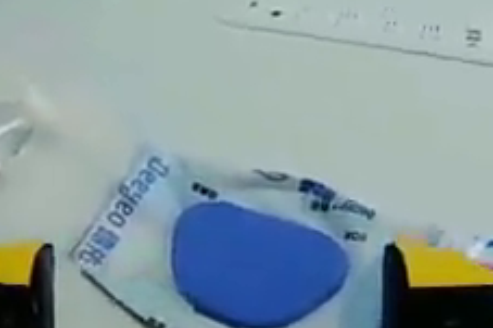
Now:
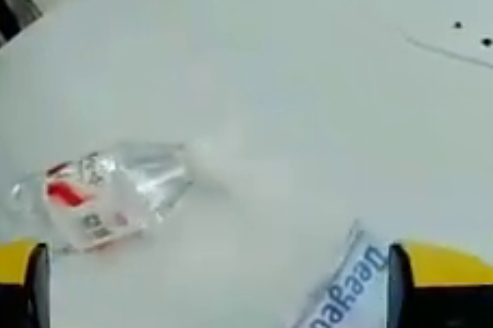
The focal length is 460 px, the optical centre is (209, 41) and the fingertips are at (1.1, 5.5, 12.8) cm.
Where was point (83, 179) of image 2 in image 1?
out of view
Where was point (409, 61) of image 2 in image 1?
[213, 33]
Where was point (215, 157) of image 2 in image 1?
[54, 115]
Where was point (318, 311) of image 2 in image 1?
[112, 206]
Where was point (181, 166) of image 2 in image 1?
[23, 117]
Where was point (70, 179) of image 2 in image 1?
out of view
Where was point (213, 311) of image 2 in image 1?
[45, 221]
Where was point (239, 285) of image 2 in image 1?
[65, 201]
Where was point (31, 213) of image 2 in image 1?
out of view
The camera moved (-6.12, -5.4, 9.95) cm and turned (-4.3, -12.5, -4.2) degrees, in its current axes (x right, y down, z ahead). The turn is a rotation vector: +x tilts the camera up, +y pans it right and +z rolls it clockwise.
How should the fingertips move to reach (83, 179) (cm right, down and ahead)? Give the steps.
Same point in image 1: out of view, so can't triangulate
Depth ≈ 27.1 cm
Right of the camera ≈ -7.9 cm
Down from the camera ≈ 8.7 cm
Offset = (right, down, depth) − fingertips = (-7.9, 8.7, 27.1) − (1.1, 5.5, 12.8) = (-9.0, 3.2, 14.3) cm
Is that point where the fingertips would close? no
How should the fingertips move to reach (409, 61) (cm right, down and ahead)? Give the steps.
Same point in image 1: (213, 33)
Lens distortion: too large to triangulate
Depth ≈ 34.7 cm
Right of the camera ≈ 16.2 cm
Down from the camera ≈ 1.7 cm
Offset = (right, down, depth) − fingertips = (16.2, 1.7, 34.7) − (1.1, 5.5, 12.8) = (15.1, -3.8, 21.9) cm
Is that point where the fingertips would close? no
